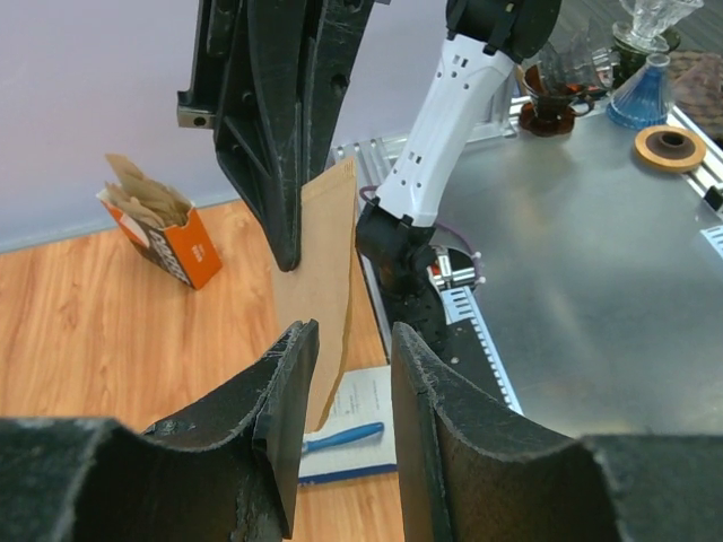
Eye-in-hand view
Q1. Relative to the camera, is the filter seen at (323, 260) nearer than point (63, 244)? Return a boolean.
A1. true

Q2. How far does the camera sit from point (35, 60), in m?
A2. 0.641 meters

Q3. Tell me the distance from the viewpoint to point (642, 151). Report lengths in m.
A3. 0.761 meters

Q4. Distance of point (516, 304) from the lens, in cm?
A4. 64.0 centimeters

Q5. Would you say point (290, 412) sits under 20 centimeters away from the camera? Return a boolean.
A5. true

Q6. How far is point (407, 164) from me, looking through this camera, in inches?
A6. 21.0 inches

